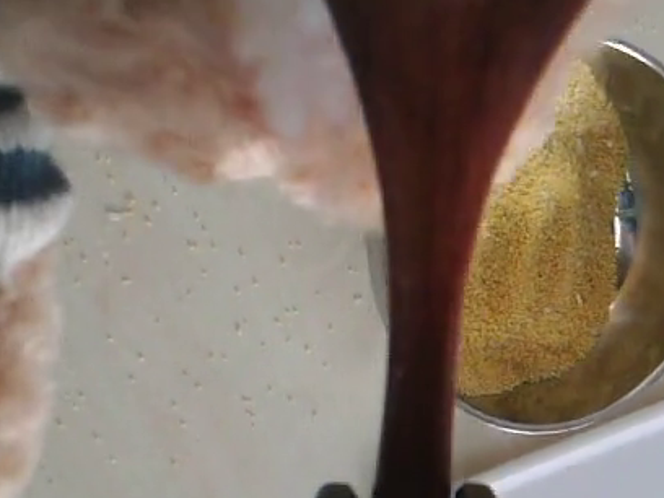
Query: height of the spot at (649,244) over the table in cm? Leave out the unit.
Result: 4.9
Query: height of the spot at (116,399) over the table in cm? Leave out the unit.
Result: 0.0
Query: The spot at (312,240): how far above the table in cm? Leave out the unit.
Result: 0.0
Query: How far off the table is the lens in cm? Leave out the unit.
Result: 30.3
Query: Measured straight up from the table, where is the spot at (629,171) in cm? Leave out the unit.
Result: 4.5
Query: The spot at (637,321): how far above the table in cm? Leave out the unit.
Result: 5.0
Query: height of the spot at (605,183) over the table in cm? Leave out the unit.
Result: 4.1
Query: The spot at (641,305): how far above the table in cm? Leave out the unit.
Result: 4.9
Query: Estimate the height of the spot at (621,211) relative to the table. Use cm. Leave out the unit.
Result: 4.2
